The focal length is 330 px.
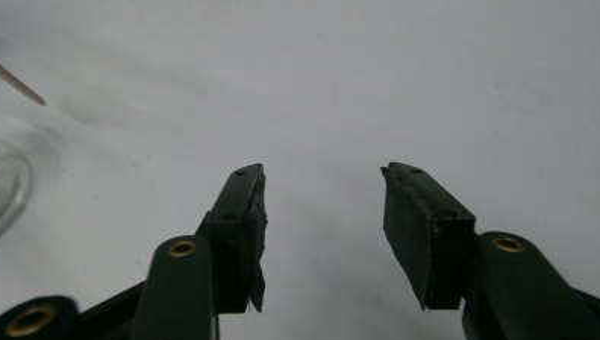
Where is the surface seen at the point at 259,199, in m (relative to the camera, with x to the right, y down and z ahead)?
(-0.011, 0.008, 0.093)

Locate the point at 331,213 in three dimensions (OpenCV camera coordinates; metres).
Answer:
(0.015, 0.021, 0.162)

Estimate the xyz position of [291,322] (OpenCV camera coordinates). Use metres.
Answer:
(-0.004, 0.063, 0.137)

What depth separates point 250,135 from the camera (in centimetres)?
19.5

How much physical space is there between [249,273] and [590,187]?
16.7cm

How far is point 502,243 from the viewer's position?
0.070 metres

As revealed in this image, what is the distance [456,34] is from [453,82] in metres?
0.048

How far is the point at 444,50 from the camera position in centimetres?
21.4

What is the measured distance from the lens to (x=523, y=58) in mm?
203

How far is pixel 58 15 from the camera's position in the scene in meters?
0.305

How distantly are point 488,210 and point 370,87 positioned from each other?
3.83 inches

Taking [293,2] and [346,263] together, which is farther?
[293,2]

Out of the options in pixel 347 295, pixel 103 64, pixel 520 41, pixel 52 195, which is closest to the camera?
pixel 347 295

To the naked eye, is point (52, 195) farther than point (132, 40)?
No

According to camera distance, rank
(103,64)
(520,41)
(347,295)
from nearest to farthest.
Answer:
(347,295) < (520,41) < (103,64)

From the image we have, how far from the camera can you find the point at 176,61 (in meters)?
0.243

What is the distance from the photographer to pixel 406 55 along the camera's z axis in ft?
0.708

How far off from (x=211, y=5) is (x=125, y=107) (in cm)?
12.2

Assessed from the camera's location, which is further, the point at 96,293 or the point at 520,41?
the point at 520,41

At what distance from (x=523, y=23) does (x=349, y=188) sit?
174 millimetres

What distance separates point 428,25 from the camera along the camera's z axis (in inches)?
9.08

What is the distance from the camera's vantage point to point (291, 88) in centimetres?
21.2

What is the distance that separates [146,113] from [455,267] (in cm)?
20.7
